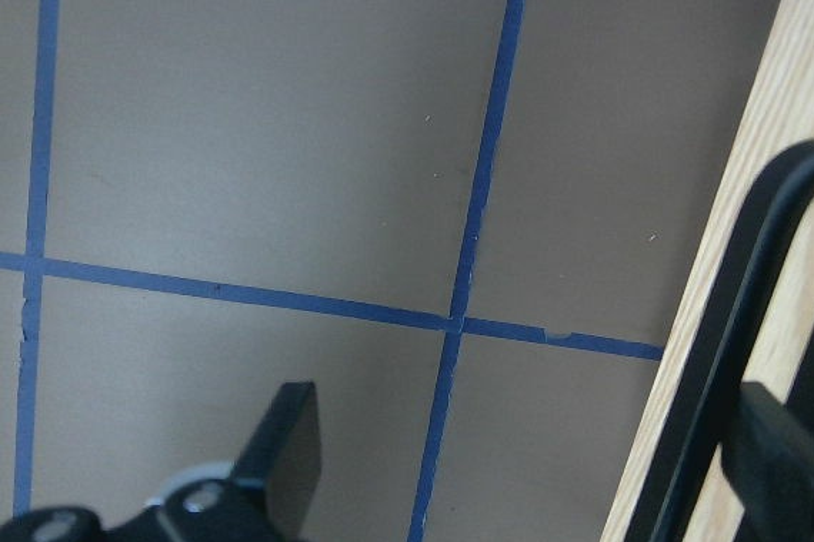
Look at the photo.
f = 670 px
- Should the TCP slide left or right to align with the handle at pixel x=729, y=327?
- Right, no doubt.
